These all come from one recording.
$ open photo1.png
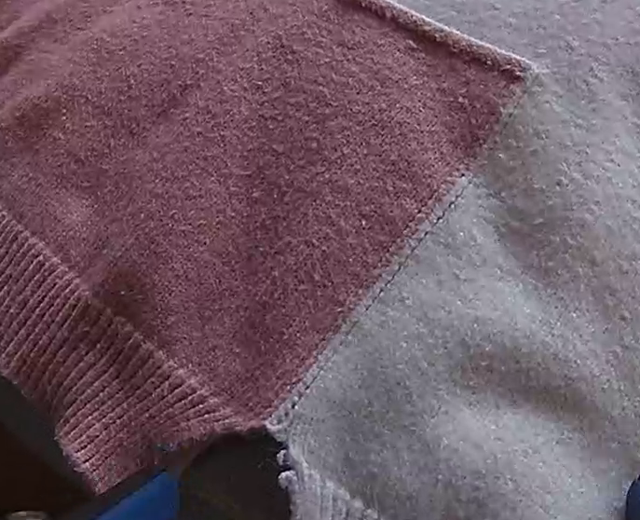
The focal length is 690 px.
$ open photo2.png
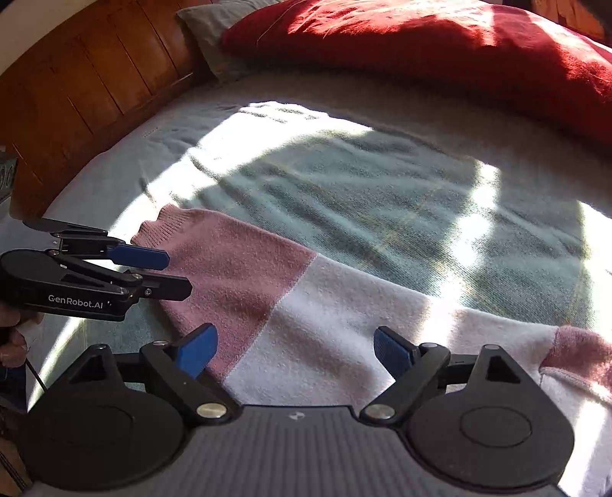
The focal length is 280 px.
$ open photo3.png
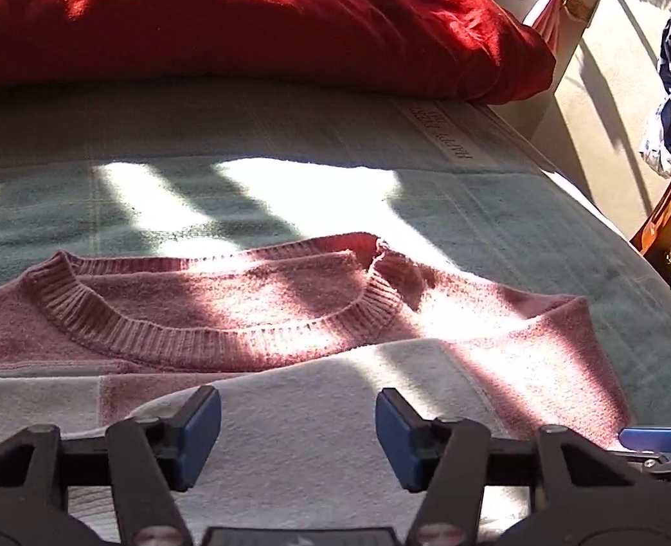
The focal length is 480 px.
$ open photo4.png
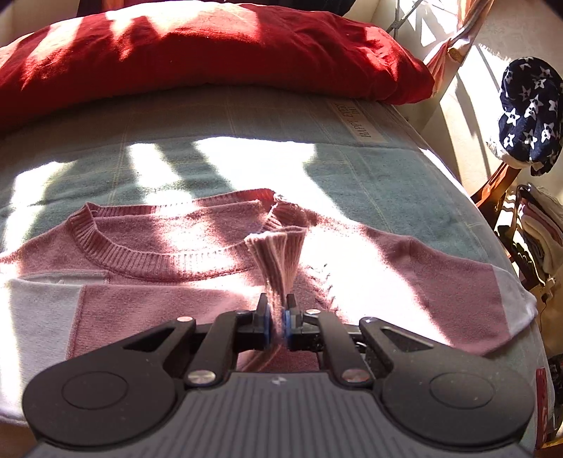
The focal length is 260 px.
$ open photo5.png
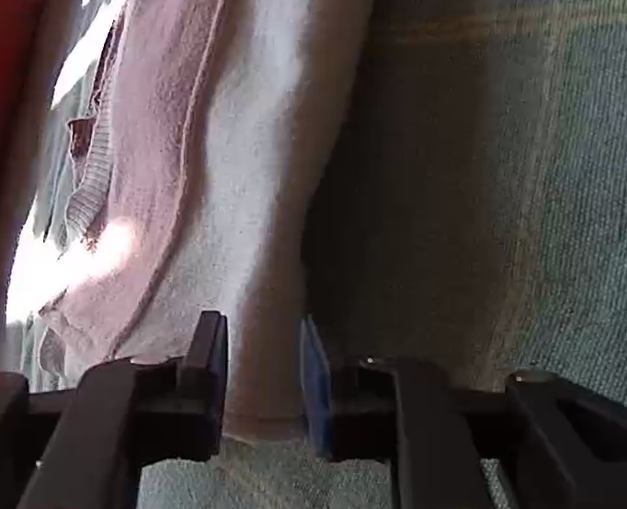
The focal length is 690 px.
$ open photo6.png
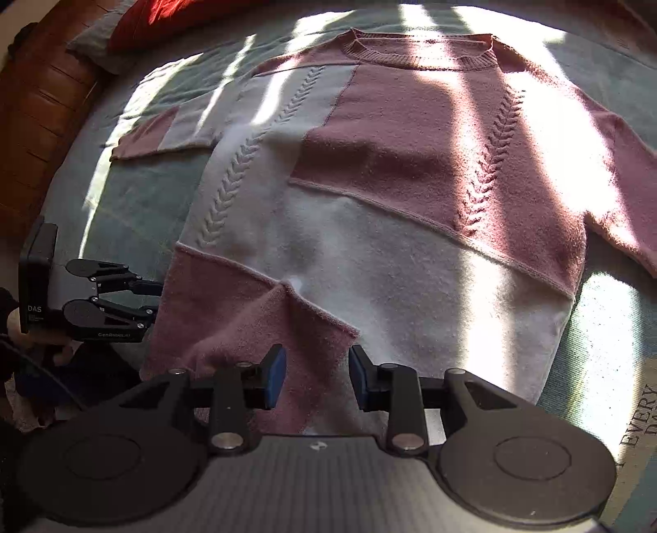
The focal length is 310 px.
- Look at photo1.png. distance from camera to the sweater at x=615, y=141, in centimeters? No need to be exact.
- Approx. 17 centimeters.
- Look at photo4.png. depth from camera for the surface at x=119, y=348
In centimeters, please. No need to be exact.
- Approx. 6 centimeters.
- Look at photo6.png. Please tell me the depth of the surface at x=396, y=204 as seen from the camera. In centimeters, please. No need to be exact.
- Approx. 24 centimeters.
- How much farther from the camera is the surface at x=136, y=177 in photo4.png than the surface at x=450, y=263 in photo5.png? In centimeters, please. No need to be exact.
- 9 centimeters.
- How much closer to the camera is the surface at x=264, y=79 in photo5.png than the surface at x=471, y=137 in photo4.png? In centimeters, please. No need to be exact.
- 89 centimeters.
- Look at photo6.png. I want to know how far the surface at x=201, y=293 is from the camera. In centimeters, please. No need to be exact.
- Approx. 31 centimeters.
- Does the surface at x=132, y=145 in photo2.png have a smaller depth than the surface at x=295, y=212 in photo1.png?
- No.
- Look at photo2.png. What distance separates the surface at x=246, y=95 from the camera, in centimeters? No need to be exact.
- Approx. 56 centimeters.
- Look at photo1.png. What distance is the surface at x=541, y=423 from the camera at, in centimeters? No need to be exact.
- Approx. 15 centimeters.
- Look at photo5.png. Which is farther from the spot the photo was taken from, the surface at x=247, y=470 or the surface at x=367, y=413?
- The surface at x=247, y=470.
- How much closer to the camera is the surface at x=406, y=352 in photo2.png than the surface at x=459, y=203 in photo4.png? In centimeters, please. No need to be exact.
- 29 centimeters.
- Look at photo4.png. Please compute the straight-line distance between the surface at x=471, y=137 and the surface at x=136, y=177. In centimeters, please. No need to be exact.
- Approx. 161 centimeters.
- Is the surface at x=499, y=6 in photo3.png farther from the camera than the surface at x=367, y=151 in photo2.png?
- Yes.
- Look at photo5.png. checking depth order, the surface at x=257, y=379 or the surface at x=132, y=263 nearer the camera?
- The surface at x=257, y=379.
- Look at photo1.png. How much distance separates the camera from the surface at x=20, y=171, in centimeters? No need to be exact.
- Approx. 23 centimeters.
